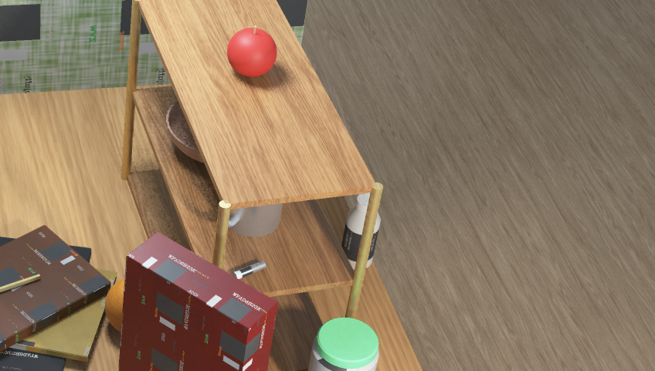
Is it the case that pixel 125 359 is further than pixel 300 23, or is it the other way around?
pixel 300 23

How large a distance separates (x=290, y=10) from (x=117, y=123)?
12.97 inches

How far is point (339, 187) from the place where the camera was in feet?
5.651

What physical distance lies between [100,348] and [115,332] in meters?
0.036

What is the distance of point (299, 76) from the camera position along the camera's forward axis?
1.884 meters

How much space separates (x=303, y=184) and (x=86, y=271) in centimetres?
39.4

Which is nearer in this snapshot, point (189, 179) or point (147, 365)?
point (147, 365)

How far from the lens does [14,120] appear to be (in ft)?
7.334

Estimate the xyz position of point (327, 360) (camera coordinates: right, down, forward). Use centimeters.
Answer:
(0.0, 21.4, 178.8)

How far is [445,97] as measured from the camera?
3.584 meters

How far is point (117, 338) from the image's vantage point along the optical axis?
6.298 ft

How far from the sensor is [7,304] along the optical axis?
188.7cm

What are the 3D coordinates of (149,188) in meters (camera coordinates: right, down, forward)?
(-0.261, 0.004, 2.145)

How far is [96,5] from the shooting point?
87.57 inches

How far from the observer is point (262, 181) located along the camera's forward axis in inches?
67.39

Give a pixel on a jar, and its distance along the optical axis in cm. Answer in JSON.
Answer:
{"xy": [344, 346], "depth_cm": 179.4}

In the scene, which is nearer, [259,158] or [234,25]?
[259,158]

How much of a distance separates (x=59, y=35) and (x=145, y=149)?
221mm
